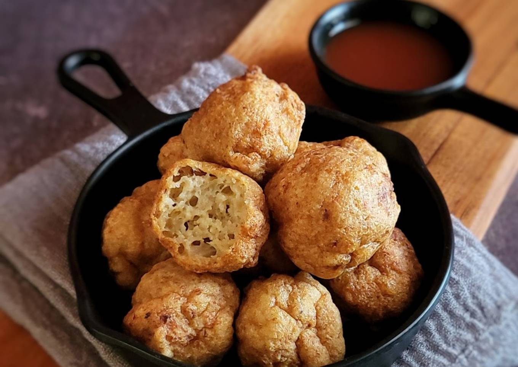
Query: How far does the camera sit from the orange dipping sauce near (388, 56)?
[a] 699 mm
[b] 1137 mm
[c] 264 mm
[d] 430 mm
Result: d
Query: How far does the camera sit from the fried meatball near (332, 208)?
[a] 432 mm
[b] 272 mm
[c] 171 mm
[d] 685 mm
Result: b
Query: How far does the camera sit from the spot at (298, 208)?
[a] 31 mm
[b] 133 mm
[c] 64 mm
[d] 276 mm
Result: d
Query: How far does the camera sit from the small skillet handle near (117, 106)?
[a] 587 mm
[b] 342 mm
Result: b
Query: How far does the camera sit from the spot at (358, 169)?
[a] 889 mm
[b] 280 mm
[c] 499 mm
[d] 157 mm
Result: b
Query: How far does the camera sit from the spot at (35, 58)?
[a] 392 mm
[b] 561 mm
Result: b
